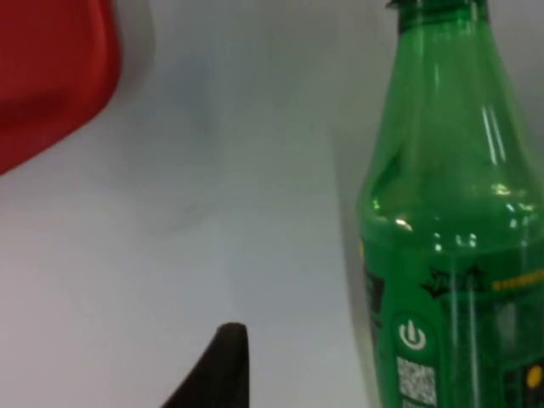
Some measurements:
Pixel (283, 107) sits 0.195 m from the camera.
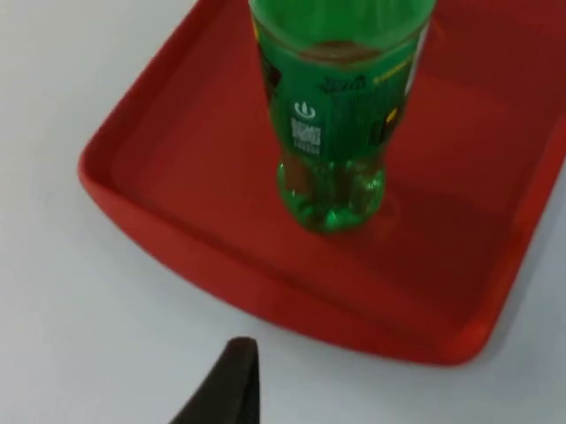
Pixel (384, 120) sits 0.204 m from the camera.
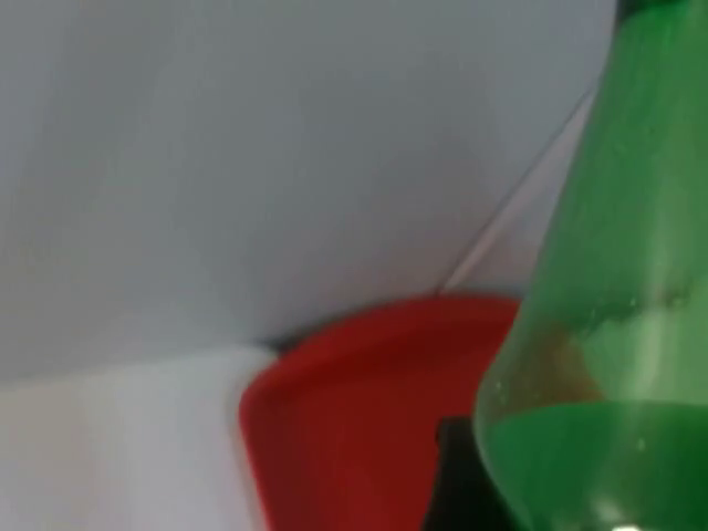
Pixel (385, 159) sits 0.311 m from the camera.
